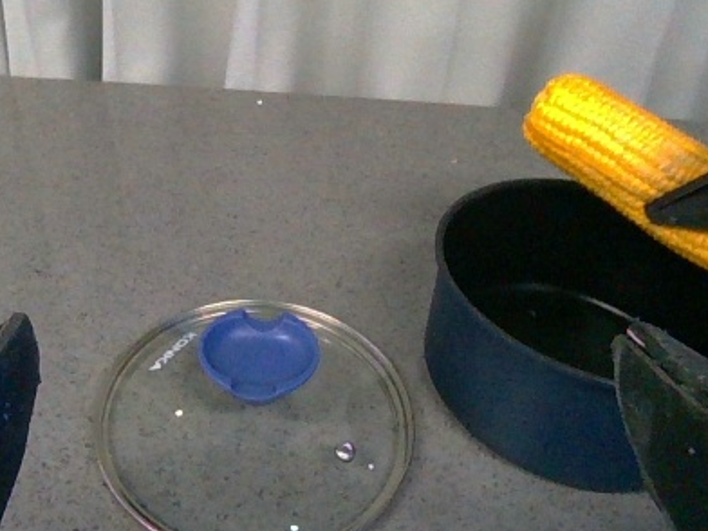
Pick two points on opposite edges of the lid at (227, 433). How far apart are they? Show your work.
True span ~ 16.7 cm
Endpoints: (96, 433), (414, 433)
Apparent span = 414 - 96 = 318 px
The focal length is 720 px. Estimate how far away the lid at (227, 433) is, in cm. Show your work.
Distance = focal length * true span / apparent span = 720 * 16.7 / 318 = 37.8 cm
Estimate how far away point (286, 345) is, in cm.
37.2
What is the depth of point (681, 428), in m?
0.085
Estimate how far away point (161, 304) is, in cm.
46.9
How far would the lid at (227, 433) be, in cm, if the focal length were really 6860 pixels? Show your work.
Distance = focal length * true span / apparent span = 6860 * 16.7 / 318 = 360.3 cm
